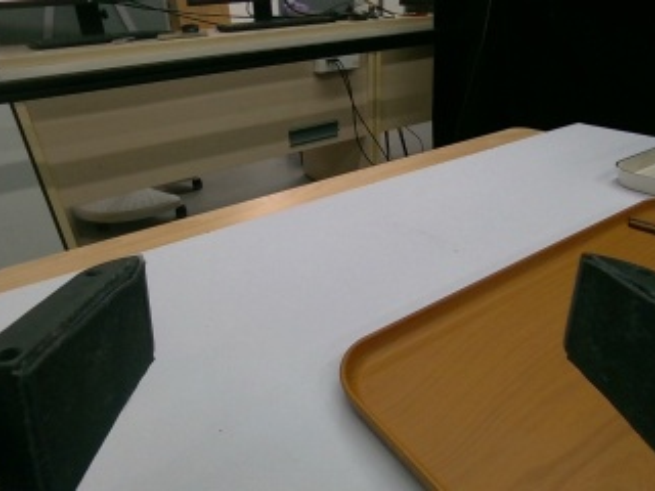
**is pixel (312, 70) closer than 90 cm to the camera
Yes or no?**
No.

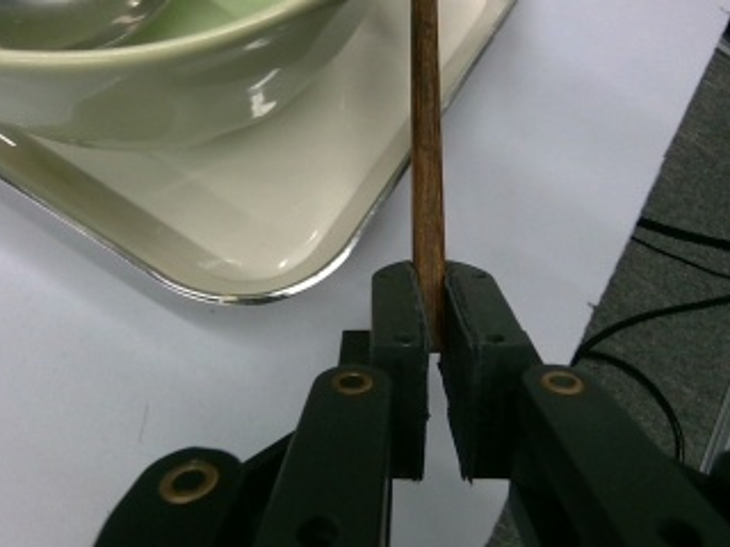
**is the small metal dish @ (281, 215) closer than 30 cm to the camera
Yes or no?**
Yes.

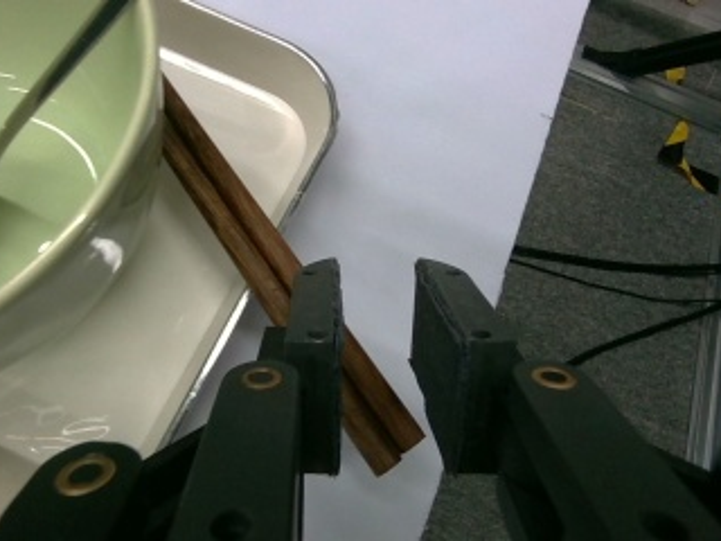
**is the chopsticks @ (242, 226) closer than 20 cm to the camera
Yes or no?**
Yes.

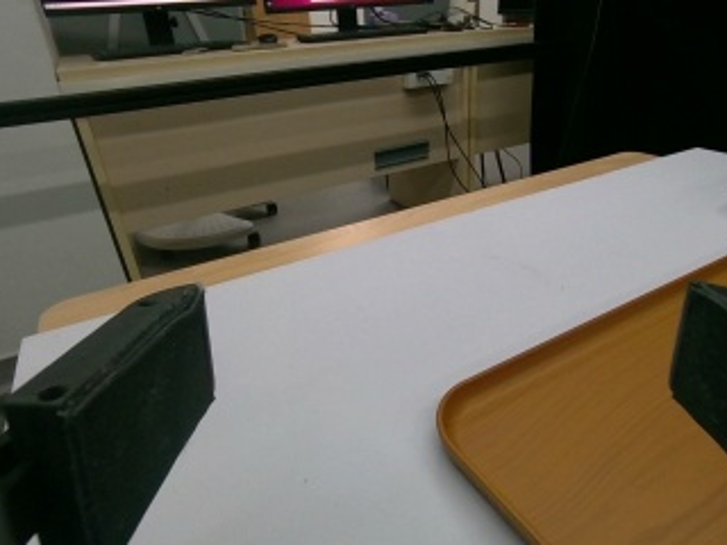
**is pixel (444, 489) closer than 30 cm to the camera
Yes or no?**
Yes.

